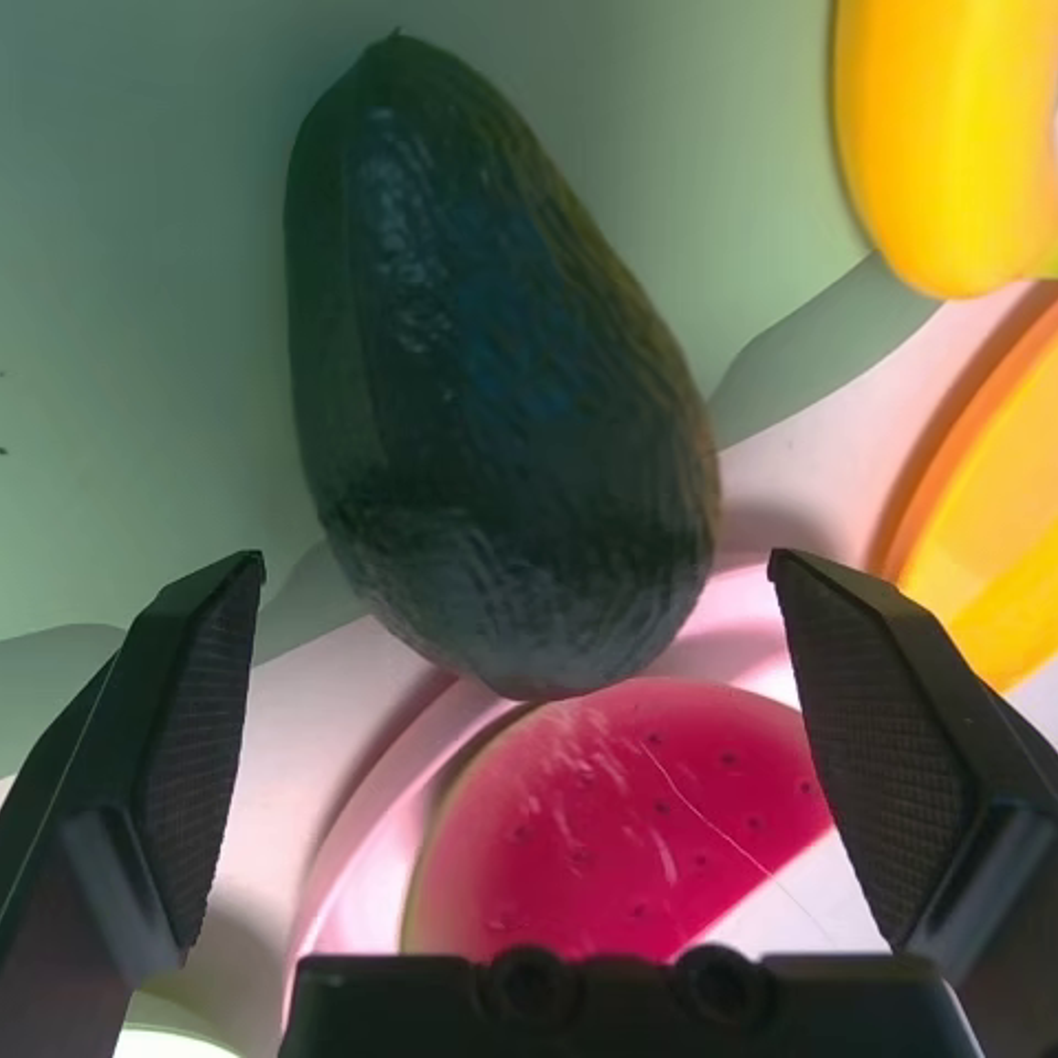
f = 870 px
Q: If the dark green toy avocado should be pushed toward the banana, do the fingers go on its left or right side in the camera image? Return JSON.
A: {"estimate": "left"}
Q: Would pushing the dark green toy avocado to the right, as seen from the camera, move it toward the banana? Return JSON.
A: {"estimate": "yes"}
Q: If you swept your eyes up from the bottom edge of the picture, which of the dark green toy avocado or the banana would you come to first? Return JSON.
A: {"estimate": "the dark green toy avocado"}
